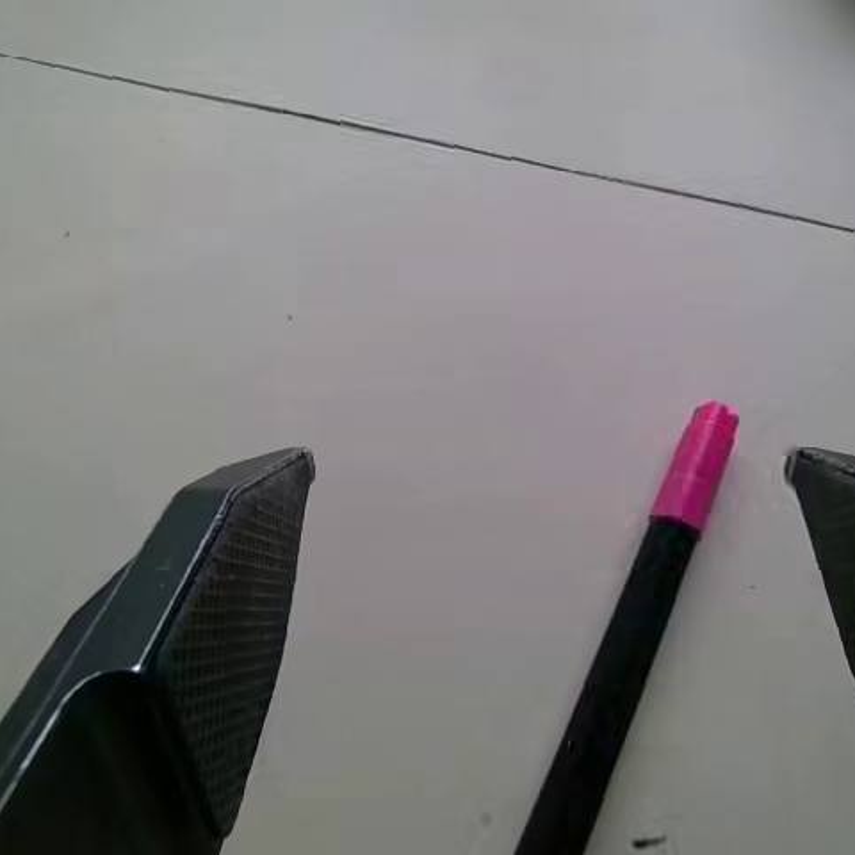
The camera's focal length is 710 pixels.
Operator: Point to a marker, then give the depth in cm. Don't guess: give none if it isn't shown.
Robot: (615, 661), 14.5 centimeters
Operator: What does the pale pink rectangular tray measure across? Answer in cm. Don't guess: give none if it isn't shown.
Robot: none
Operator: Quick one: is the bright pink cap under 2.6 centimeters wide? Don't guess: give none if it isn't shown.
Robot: Yes.
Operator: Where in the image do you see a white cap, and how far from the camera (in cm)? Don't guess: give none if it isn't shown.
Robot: none
